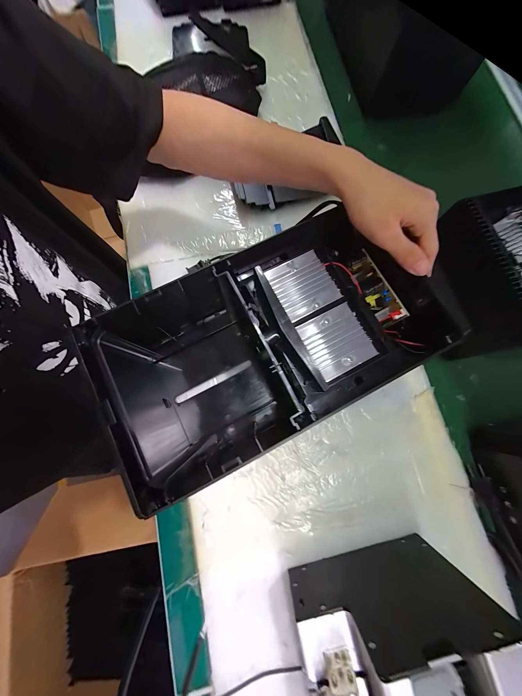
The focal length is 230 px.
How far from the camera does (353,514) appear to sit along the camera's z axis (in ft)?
1.036

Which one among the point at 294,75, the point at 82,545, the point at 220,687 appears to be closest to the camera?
the point at 220,687

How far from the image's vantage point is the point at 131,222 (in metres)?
0.401

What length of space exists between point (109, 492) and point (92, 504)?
0.045 meters

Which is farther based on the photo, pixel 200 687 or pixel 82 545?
pixel 82 545

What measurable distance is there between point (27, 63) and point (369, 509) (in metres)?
0.559

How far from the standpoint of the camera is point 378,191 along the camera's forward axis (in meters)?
0.219

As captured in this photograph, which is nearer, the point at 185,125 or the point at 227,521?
the point at 185,125

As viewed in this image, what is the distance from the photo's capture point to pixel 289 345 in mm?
245

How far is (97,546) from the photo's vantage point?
575 mm

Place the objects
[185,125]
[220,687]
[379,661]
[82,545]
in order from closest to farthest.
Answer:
[379,661] → [185,125] → [220,687] → [82,545]

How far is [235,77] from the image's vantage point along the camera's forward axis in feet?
1.556

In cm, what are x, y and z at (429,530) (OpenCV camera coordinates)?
(22.3, 24.1, 30.9)

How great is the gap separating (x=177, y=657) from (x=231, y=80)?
96.7cm

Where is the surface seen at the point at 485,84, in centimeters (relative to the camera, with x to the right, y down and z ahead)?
(39.0, -45.7, 40.6)

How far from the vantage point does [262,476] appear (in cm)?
32.8

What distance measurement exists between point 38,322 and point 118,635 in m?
0.899

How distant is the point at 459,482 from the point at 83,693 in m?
1.119

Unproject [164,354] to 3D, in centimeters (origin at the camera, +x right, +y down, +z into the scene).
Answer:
(-14.9, 1.0, 36.1)

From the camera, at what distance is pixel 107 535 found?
593 millimetres

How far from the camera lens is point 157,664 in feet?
1.834

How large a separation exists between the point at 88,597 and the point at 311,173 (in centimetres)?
111.3

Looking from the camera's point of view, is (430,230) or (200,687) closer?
(430,230)
